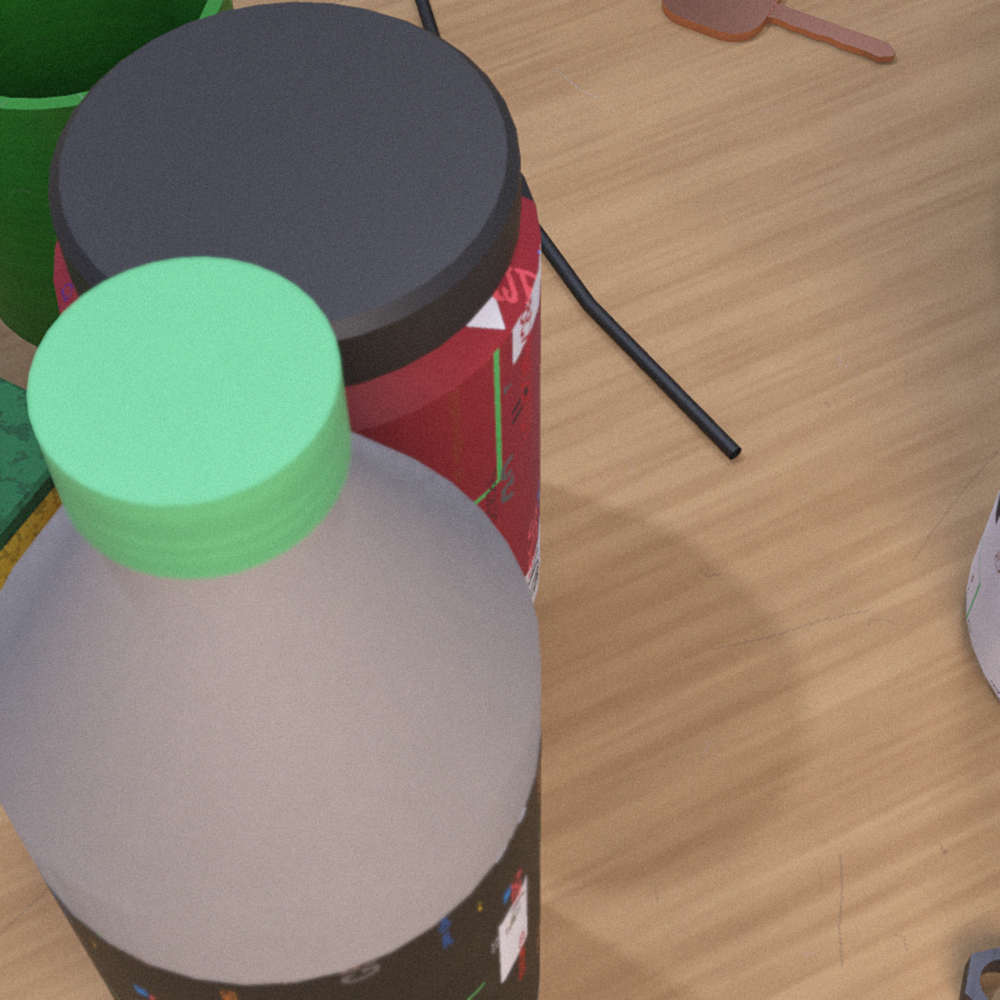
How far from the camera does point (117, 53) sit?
1.381 ft

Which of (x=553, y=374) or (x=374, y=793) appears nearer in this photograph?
(x=374, y=793)

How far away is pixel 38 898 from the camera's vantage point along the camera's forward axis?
13.42 inches

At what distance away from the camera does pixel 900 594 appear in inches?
14.74

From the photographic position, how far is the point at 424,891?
21.2 cm

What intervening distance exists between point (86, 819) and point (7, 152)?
0.635ft

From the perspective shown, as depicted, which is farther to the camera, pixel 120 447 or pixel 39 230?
pixel 39 230

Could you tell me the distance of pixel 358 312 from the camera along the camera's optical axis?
258 mm

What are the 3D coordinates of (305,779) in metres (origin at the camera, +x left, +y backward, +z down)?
(0.021, -0.196, 0.030)

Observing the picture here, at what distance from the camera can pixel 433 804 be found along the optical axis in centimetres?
20.5

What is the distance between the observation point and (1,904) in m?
0.340

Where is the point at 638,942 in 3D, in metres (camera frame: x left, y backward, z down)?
(-0.025, -0.334, 0.081)

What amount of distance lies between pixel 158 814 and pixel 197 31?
144 millimetres

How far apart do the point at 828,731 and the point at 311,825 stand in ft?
0.593

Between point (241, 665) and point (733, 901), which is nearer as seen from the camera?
point (241, 665)

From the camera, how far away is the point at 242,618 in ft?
0.610

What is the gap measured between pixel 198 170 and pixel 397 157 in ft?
0.098
